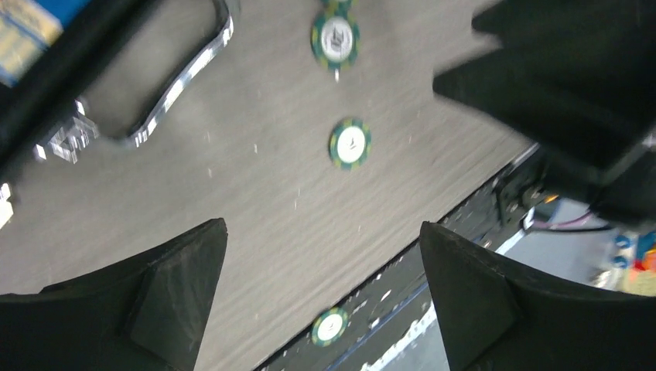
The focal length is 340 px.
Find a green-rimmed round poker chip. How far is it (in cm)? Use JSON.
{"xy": [331, 324], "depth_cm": 32.0}
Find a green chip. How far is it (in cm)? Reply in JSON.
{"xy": [336, 31], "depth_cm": 23.3}
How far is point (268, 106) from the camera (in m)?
0.23
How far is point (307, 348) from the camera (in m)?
0.32
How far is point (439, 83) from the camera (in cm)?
15.5
